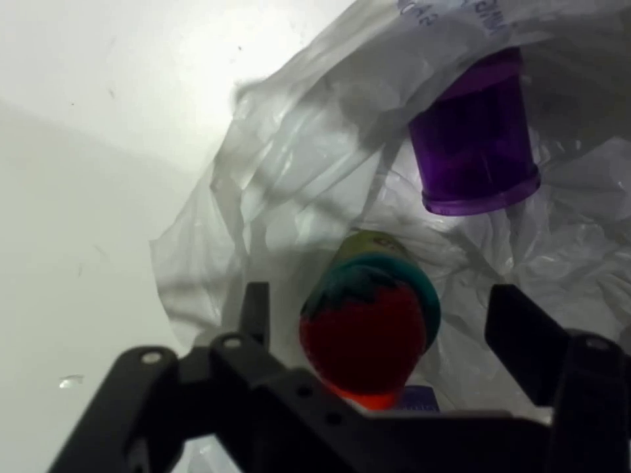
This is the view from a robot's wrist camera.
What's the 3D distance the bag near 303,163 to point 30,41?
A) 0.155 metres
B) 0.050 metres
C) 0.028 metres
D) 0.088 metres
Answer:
A
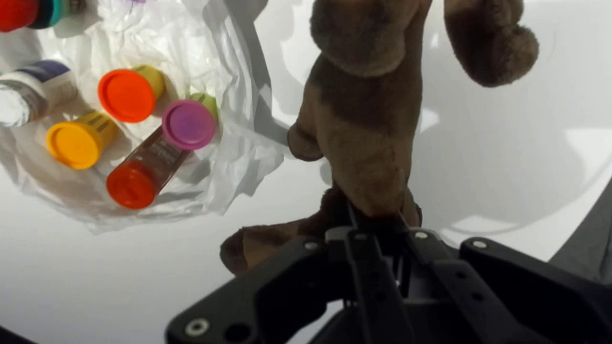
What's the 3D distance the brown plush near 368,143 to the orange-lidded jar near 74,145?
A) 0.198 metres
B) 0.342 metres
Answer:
B
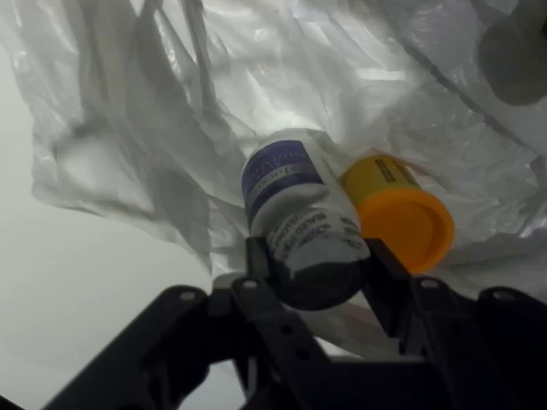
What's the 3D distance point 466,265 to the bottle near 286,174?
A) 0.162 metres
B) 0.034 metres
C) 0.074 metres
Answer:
A
